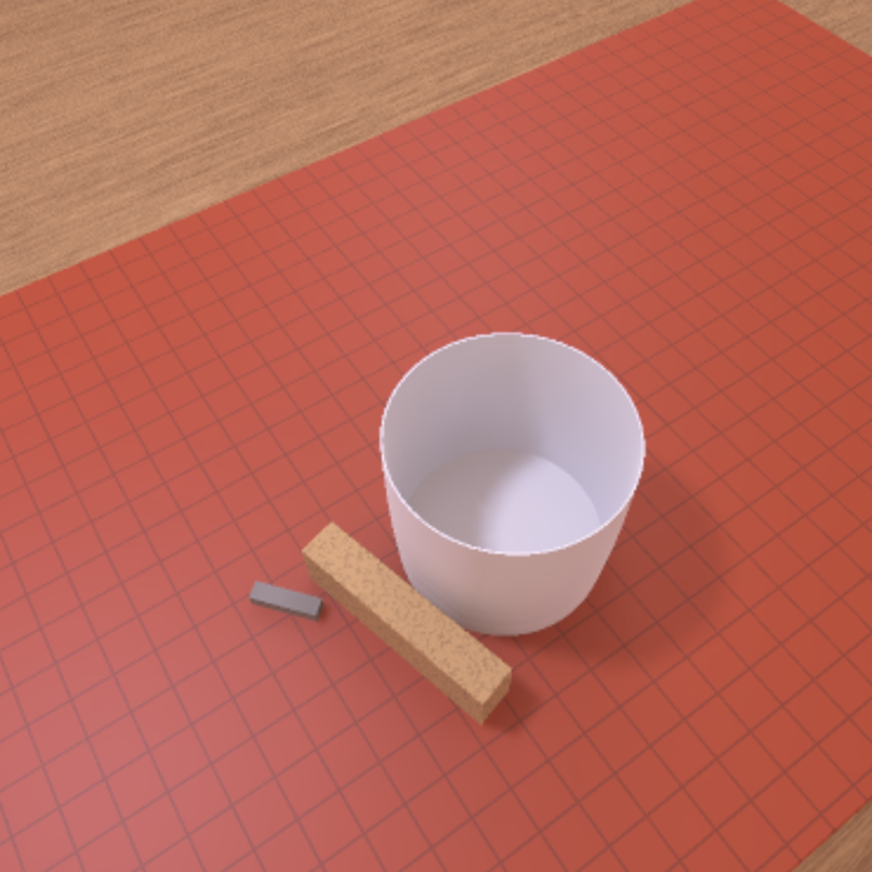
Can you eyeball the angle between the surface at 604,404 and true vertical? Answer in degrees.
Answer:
0
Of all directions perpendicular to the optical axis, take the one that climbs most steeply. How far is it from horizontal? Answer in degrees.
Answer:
33
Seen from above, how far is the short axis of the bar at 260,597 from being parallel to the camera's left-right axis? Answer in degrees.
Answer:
73
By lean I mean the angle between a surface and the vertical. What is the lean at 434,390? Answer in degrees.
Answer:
1
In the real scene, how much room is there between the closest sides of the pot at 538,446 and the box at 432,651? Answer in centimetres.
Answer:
0.9
